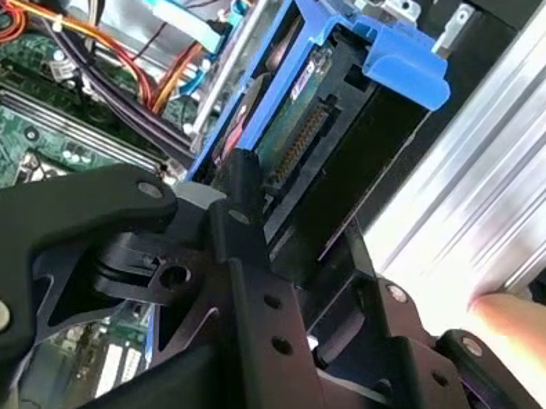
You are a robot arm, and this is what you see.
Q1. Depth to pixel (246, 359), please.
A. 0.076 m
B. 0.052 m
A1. A

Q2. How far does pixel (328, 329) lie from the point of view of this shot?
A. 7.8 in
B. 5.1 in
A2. B

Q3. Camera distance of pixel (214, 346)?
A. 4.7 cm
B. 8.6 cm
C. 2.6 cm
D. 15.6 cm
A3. B

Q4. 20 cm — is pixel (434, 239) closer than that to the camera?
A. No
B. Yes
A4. A

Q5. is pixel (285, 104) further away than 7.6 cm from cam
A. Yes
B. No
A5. A

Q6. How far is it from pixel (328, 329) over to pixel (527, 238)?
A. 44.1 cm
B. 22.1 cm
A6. A

